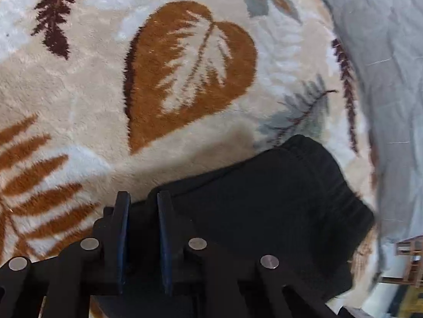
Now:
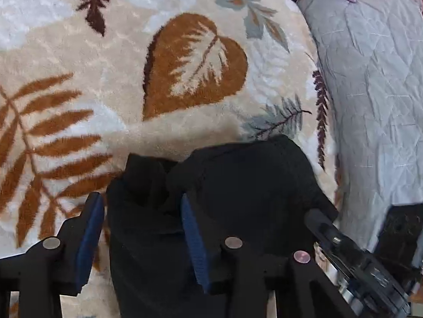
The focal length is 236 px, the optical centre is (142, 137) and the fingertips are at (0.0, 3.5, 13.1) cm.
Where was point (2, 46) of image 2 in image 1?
out of view
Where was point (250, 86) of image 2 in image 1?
[262, 77]
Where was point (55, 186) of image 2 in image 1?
[41, 245]
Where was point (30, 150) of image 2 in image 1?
[7, 212]
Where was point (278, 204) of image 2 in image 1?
[300, 221]
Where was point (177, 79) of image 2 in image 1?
[167, 92]
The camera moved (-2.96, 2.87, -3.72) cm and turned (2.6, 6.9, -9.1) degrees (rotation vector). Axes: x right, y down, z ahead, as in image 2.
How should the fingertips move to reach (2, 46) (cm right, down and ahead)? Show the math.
In image 1: out of view, so can't triangulate
Depth ~ 15.1 cm
Right of the camera ~ -10.9 cm
Down from the camera ~ -7.1 cm
From the fingertips = (right, down, depth) - fingertips = (-10.9, -7.1, 15.1) - (0.0, 3.5, 13.1) = (-10.9, -10.6, 2.0) cm
Between the fingers? no
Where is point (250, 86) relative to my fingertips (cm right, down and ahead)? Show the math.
In image 1: (262, 77)
Lens distortion: too large to triangulate
Depth ~ 25.5 cm
Right of the camera ~ 12.8 cm
Down from the camera ~ -6.1 cm
From the fingertips = (right, down, depth) - fingertips = (12.8, -6.1, 25.5) - (0.0, 3.5, 13.1) = (12.8, -9.6, 12.4) cm
Between the fingers? no
